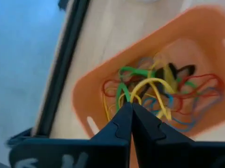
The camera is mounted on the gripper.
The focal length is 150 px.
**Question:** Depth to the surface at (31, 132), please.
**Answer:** 29.0cm

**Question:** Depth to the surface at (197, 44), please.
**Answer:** 22.2cm

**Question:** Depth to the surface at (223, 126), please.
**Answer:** 22.7cm

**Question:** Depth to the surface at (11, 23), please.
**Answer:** 86.5cm

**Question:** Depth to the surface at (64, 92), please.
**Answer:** 27.5cm

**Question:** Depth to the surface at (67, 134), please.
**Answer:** 27.6cm

